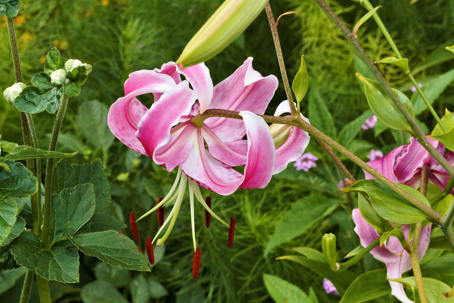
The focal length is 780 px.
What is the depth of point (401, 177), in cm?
46.5
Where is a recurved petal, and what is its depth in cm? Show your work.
Location: (164, 118)
Opposite edges: (143, 146), (188, 83)
Size in the image = sqrt((188 - 143)^2 + (146 - 83)^2) = 77 px
Actual size: about 4.1 cm
Depth = focal length * actual size / size in the image = 780 * 4.1 / 77 = 41.5 cm
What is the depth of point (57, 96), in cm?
38.0
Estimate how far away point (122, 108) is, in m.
0.44
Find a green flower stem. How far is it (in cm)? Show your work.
Location: (332, 144)
Opposite edges: (205, 110), (441, 216)
Size in the image = sqrt((441 - 205)^2 + (216 - 110)^2) = 259 px
Actual size: about 12.7 cm
Depth = focal length * actual size / size in the image = 780 * 12.7 / 259 = 38.2 cm
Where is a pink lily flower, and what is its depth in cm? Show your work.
Location: (202, 139)
Opposite edges: (110, 106), (298, 156)
Size in the image = sqrt((298 - 110)^2 + (156 - 106)^2) = 195 px
Actual size: about 11.1 cm
Depth = focal length * actual size / size in the image = 780 * 11.1 / 195 = 44.4 cm
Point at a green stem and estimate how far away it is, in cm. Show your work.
Location: (50, 170)
Opposite edges: (44, 244), (63, 93)
Size in the image = sqrt((63 - 44)^2 + (244 - 93)^2) = 152 px
Actual size: about 7.9 cm
Depth = focal length * actual size / size in the image = 780 * 7.9 / 152 = 40.5 cm
